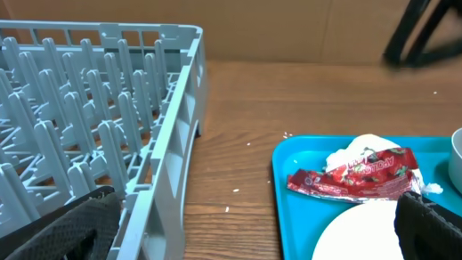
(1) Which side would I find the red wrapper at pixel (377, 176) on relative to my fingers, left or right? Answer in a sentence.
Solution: With the gripper as reference, the red wrapper sits to the right.
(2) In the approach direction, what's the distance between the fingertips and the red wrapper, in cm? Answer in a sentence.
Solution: Moving straight along its axis, the tool tip reaches the level of the red wrapper after 16.4 cm.
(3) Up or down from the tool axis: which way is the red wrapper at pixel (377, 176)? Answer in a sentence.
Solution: To aim directly at the red wrapper at pixel (377, 176), the end effector must shift, in its own frame, down.
